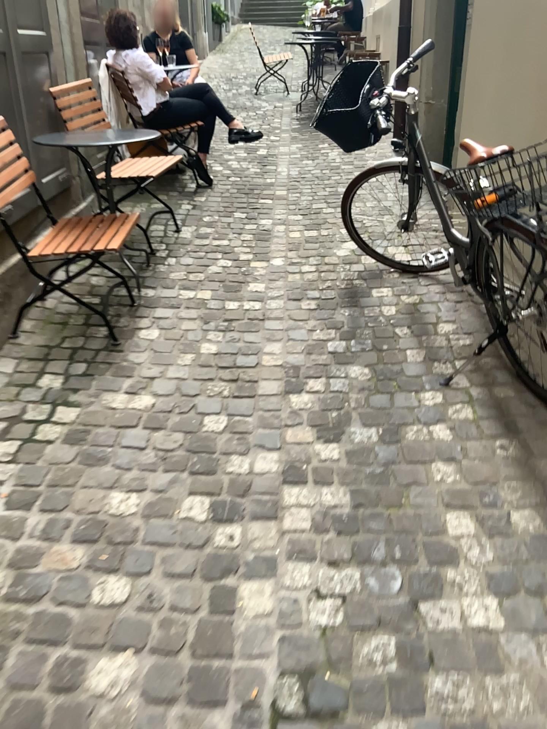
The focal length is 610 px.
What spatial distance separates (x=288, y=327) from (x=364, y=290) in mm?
538

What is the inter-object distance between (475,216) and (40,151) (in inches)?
91.8

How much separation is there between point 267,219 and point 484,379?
7.12ft

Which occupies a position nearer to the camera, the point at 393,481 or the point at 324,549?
the point at 324,549

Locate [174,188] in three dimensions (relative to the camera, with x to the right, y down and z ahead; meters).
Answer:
(-0.75, -1.28, 4.64)

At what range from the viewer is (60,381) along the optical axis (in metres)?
2.45

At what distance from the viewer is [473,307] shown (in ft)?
9.54

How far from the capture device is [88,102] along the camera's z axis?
3447mm

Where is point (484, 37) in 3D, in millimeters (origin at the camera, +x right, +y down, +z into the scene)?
(1082, -1631, 3117)

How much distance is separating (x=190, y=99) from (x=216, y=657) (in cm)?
410

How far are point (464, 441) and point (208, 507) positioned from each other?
36.0 inches

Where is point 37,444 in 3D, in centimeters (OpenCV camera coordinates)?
(-82, 31, 212)

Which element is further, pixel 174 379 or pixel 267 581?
pixel 174 379

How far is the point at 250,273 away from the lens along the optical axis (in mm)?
3396

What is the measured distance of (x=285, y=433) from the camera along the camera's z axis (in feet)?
7.28

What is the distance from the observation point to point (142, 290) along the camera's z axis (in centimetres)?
318

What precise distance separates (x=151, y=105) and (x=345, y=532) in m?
3.59

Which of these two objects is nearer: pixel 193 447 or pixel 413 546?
pixel 413 546

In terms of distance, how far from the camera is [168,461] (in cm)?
208

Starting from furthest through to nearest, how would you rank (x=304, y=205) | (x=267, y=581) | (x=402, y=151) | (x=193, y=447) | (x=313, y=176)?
(x=313, y=176) > (x=304, y=205) > (x=402, y=151) > (x=193, y=447) > (x=267, y=581)

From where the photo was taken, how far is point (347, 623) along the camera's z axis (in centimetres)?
155

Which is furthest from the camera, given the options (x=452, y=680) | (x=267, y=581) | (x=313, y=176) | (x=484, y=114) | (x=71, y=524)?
(x=313, y=176)

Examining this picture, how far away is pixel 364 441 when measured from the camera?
216 cm
